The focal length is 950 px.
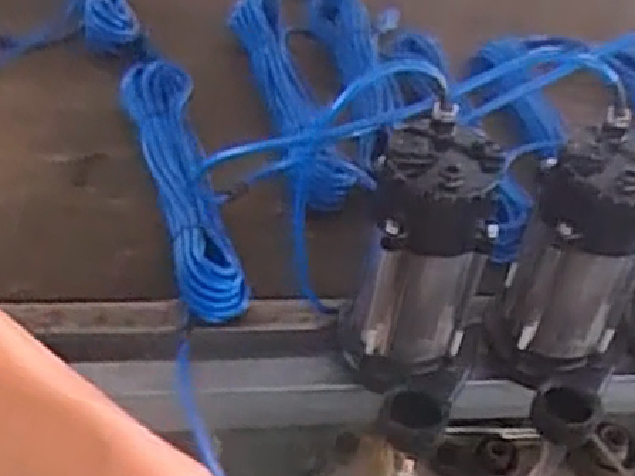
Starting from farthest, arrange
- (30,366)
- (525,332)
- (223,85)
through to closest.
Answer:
(223,85) → (525,332) → (30,366)

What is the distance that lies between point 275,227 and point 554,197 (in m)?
0.333

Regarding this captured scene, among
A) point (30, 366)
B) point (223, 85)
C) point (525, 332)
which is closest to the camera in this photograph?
point (30, 366)

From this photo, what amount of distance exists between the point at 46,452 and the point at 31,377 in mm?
33

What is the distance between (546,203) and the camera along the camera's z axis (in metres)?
0.723

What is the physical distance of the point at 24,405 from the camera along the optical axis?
1.331ft

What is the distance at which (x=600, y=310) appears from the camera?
0.788m

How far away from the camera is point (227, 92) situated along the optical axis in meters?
1.345

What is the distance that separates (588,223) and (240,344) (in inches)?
13.10

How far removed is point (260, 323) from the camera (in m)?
0.869

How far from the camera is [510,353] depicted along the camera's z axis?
83.8cm

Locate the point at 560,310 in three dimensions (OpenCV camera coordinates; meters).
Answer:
(0.203, 0.061, 0.780)

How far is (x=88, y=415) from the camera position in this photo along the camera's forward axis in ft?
1.339

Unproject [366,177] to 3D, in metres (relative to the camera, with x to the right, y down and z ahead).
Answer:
(0.047, -0.056, 0.895)

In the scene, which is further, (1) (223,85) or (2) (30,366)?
(1) (223,85)

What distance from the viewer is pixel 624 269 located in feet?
2.390

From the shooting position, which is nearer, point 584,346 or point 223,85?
point 584,346

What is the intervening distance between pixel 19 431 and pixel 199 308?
457mm

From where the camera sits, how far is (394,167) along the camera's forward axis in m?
0.679

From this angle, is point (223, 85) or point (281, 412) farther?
point (223, 85)

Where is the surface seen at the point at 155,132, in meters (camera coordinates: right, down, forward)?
(-0.165, -0.108, 0.996)

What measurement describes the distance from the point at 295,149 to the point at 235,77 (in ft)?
1.497

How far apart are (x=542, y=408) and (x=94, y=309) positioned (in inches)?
15.68
